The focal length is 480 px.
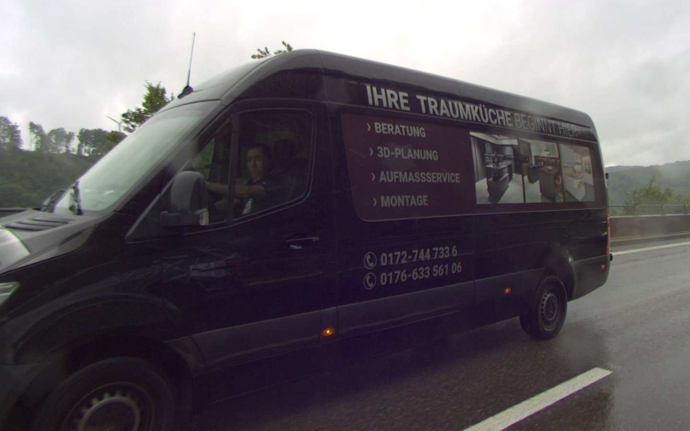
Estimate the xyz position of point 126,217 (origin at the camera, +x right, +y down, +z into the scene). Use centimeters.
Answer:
(-122, 1, 277)

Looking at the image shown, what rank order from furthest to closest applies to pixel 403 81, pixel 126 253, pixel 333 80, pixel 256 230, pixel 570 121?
pixel 570 121 > pixel 403 81 > pixel 333 80 > pixel 256 230 > pixel 126 253

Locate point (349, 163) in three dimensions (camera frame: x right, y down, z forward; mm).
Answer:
(37, -369, 3497)

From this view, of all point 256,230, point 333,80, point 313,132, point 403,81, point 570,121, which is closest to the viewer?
point 256,230

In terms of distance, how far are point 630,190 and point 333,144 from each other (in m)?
48.2

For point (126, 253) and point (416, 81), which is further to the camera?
point (416, 81)

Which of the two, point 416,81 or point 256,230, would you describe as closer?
point 256,230

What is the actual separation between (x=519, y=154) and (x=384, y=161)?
1847 millimetres

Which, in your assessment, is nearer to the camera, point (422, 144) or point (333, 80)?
point (333, 80)

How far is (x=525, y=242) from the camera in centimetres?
451

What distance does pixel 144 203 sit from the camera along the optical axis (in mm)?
2734

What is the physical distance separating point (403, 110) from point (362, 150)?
0.55 metres

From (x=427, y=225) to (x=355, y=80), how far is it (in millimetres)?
1253

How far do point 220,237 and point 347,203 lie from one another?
939 millimetres

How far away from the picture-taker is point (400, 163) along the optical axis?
3.75 metres

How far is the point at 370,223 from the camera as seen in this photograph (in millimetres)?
3471

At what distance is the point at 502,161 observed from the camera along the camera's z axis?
14.9 ft

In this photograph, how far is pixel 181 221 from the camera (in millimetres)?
2758

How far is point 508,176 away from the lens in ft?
15.3

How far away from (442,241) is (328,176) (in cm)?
104

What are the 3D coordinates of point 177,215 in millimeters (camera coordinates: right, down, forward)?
(-952, 0, 2800)

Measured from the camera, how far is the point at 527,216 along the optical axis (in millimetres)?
4685

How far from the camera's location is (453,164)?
4.13m
